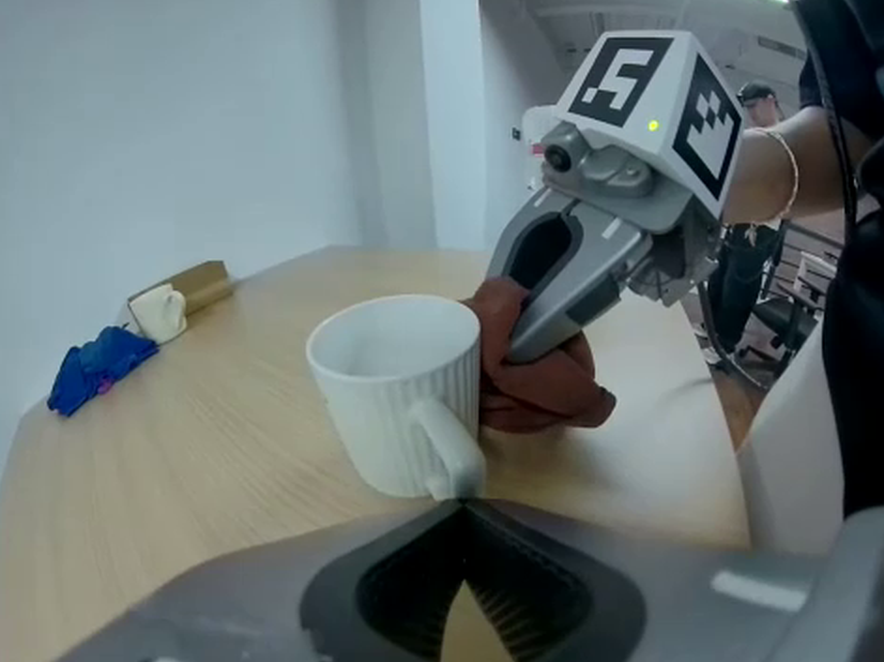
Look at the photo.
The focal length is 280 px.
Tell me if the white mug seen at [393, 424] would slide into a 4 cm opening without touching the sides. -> nope
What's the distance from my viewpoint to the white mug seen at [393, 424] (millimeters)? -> I'd say 128 mm.
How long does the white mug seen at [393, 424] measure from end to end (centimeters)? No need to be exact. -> I'd guess 12 cm.
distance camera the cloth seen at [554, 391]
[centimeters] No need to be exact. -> It's 15 cm away.
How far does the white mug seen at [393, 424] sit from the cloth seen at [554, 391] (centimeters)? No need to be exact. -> I get 9 cm.
